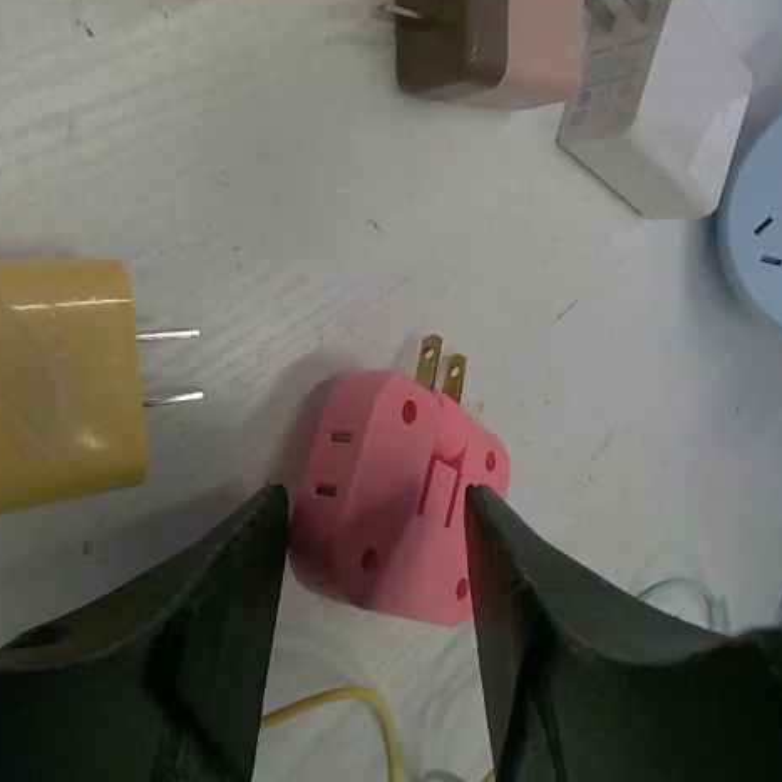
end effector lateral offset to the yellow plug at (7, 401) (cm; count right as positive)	-5.5
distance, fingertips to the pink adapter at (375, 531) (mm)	10
